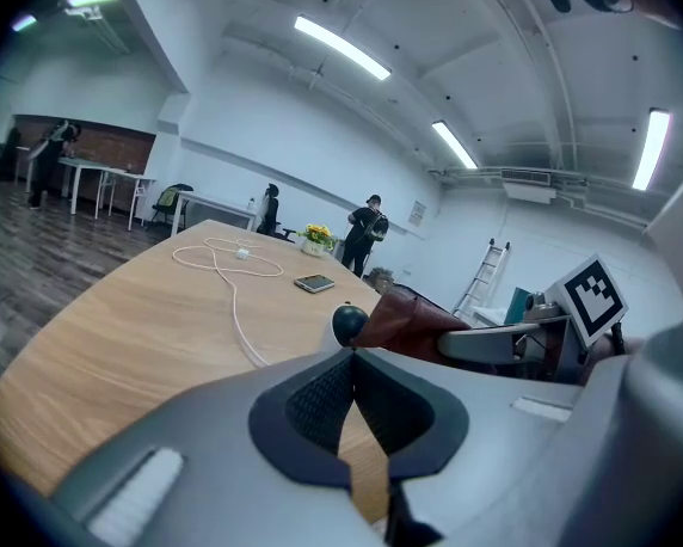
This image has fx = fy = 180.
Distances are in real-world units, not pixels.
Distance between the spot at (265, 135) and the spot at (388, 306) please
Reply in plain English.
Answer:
The spot at (388, 306) lies at a distance from the spot at (265, 135) of about 10.8 feet.
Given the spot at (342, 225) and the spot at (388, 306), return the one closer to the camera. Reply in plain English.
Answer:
Weighing the spot at (342, 225) against the spot at (388, 306) for camera distance, the nearer is the spot at (388, 306).
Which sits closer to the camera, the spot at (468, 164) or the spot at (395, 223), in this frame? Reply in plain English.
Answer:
Of the spot at (468, 164) and the spot at (395, 223), the lower depth value goes to the spot at (468, 164).
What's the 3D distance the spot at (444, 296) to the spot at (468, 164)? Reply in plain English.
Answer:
The direct distance between the spot at (444, 296) and the spot at (468, 164) works out to 9.0 feet.
